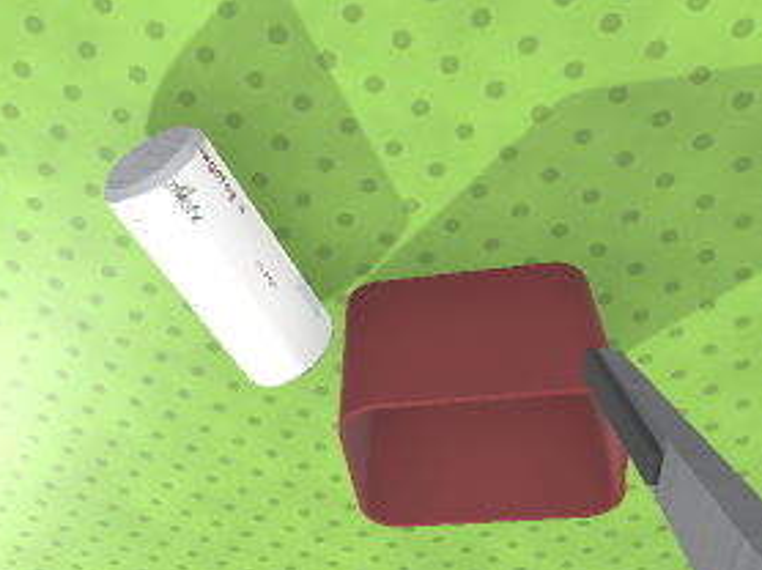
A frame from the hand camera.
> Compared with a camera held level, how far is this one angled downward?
50 deg
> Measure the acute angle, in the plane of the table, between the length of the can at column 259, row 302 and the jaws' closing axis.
63 deg
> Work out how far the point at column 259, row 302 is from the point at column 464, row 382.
10.2 cm
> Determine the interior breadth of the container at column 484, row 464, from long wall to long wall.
9.0 cm
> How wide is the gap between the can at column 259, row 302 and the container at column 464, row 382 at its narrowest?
0.7 cm
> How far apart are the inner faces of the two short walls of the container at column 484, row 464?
12.4 cm
